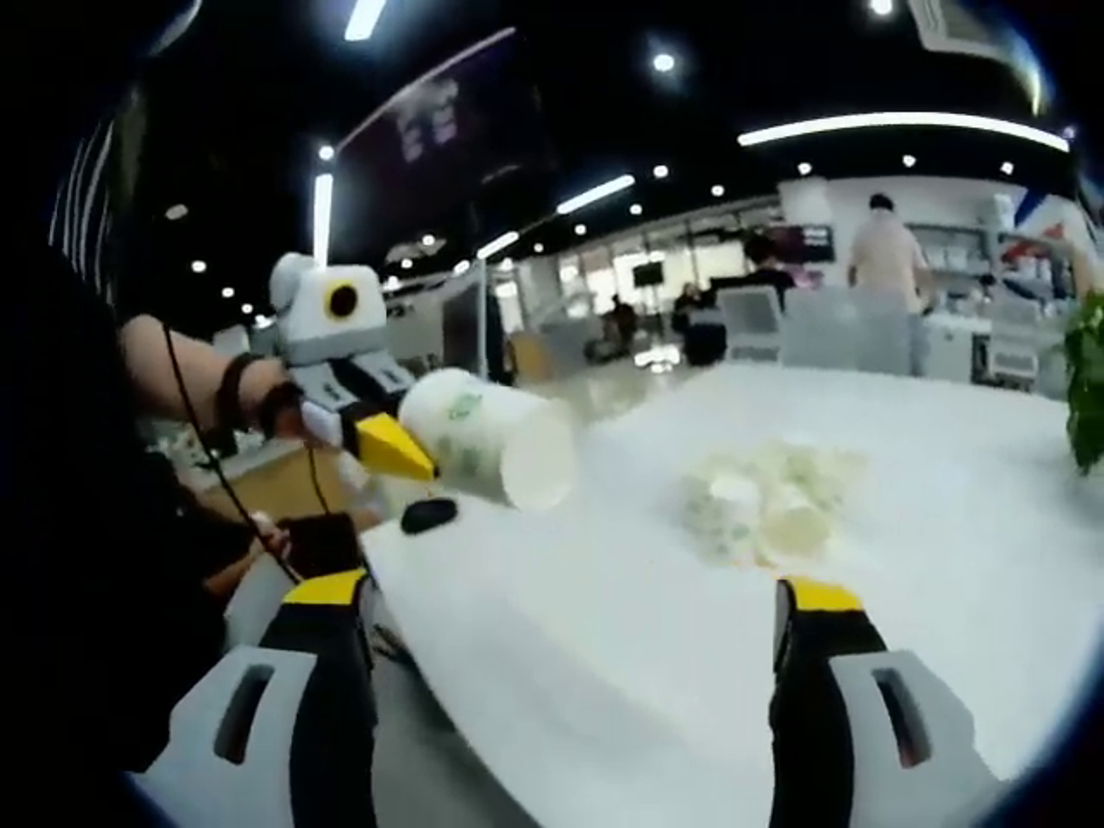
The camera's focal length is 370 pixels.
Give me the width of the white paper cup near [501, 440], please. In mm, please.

The breadth of the white paper cup near [501, 440] is about 52 millimetres.

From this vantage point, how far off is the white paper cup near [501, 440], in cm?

The white paper cup near [501, 440] sits 14.9 centimetres from the camera.

